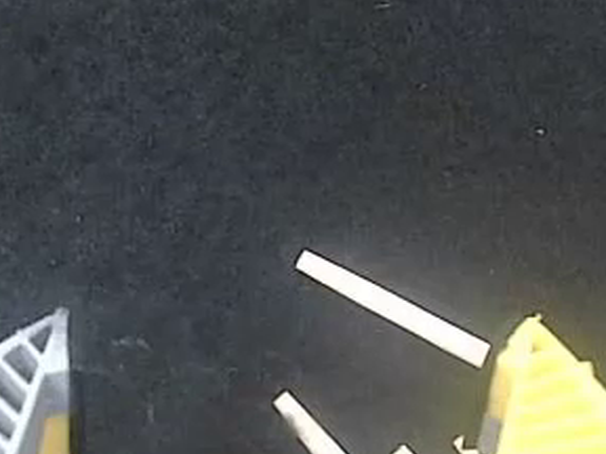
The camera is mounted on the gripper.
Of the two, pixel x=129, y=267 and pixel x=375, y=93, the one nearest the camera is pixel x=129, y=267.
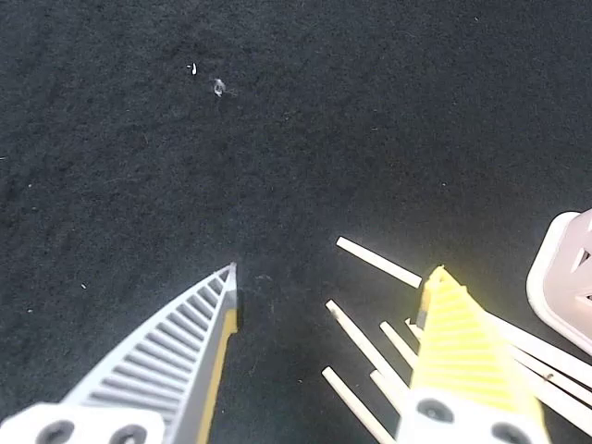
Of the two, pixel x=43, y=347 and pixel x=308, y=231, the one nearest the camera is pixel x=43, y=347.
